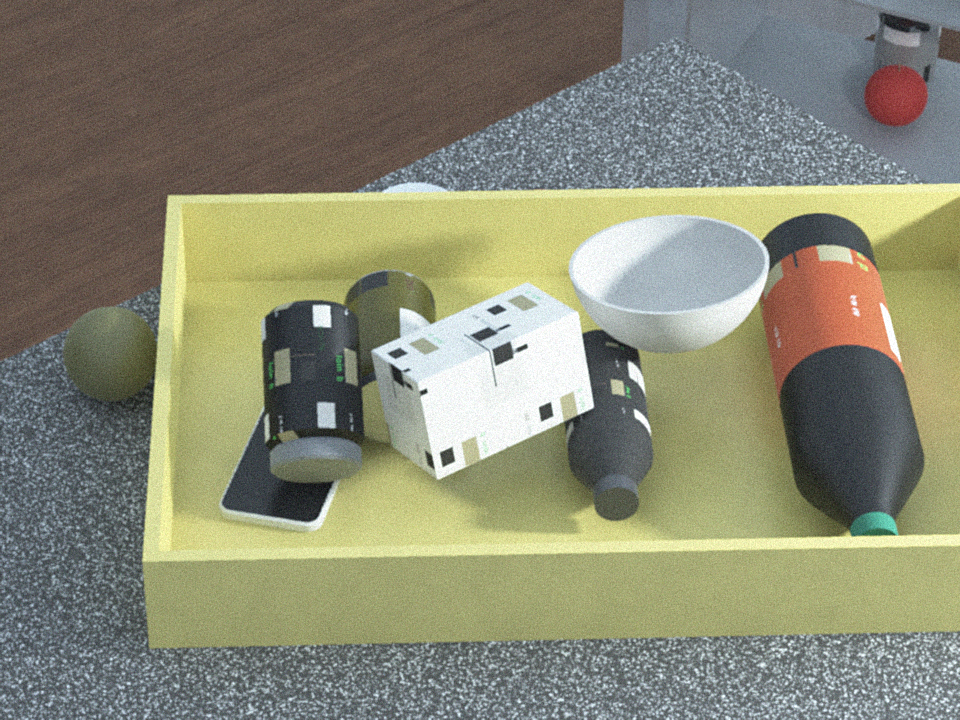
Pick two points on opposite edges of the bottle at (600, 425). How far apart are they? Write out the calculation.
Real span ≈ 5.7 cm
Opposite edges: (565, 430), (648, 420)
Span in the image = sqrt((648 - 565)^2 + (430 - 420)^2) = 84 px
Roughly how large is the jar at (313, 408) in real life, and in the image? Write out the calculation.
Real span ≈ 12.3 cm
Opposite edges: (309, 300), (316, 482)
Span in the image = sqrt((316 - 309)^2 + (482 - 300)^2) = 182 px
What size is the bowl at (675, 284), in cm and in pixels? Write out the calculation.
Real span ≈ 13.6 cm
Opposite edges: (573, 284), (763, 284)
Span in the image = 763 - 573 = 190 px
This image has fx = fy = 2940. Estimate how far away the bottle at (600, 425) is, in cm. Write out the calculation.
Distance from the camera = focal length * real span / span in the image = 2940 * 5.7 / 84 = 199.5 cm
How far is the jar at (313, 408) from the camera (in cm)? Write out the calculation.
Distance from the camera = focal length * real span / span in the image = 2940 * 12.3 / 182 = 198.7 cm
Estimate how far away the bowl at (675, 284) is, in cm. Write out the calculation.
Distance from the camera = focal length * real span / span in the image = 2940 * 13.6 / 190 = 210.4 cm
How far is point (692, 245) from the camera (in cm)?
209.9
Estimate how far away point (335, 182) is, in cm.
383.8
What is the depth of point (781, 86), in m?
3.613
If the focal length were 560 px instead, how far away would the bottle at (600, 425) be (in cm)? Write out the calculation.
Distance from the camera = focal length * real span / span in the image = 560 * 5.7 / 84 = 38.0 cm
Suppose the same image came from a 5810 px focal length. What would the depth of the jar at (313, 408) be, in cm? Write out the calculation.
Distance from the camera = focal length * real span / span in the image = 5810 * 12.3 / 182 = 392.7 cm
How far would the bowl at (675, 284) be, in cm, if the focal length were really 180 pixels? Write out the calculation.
Distance from the camera = focal length * real span / span in the image = 180 * 13.6 / 190 = 12.9 cm
